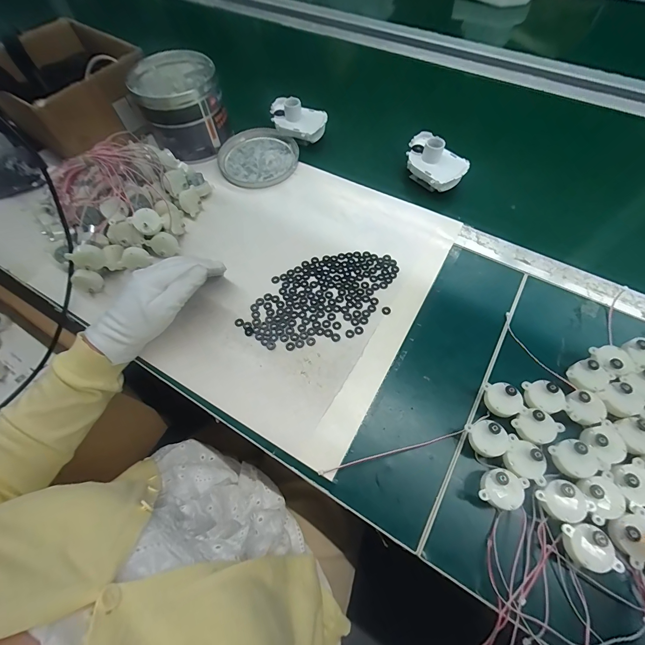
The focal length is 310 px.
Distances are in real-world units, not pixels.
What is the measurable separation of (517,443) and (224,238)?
43.2 centimetres

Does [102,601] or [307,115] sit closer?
[102,601]

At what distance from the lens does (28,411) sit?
0.315 meters

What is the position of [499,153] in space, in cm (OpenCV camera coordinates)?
(38.4, -36.7, 68.2)

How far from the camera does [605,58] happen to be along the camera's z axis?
0.911 metres

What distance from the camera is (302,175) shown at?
1.615ft

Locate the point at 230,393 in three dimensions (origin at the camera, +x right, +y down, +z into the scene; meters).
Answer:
(-0.100, 0.078, 0.343)

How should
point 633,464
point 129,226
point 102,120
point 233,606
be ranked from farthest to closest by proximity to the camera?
point 102,120 → point 129,226 → point 633,464 → point 233,606

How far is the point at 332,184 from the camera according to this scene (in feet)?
1.543

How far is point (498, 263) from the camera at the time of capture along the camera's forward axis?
1.357 feet

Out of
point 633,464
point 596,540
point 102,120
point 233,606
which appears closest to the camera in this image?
point 233,606

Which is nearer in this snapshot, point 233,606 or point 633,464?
point 233,606

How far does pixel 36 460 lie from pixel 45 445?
0.022 m

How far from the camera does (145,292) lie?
1.093 ft

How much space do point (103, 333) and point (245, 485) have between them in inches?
10.39

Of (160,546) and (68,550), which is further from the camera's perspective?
(160,546)

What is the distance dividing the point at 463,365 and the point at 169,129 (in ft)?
1.715

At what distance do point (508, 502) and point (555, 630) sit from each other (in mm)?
90

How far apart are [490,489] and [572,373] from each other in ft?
0.493

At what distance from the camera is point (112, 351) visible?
33.4 cm

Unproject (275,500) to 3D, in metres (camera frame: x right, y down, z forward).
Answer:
(-0.059, 0.224, 0.394)

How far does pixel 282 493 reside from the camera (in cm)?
41.4

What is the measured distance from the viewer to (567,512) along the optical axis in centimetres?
26.4
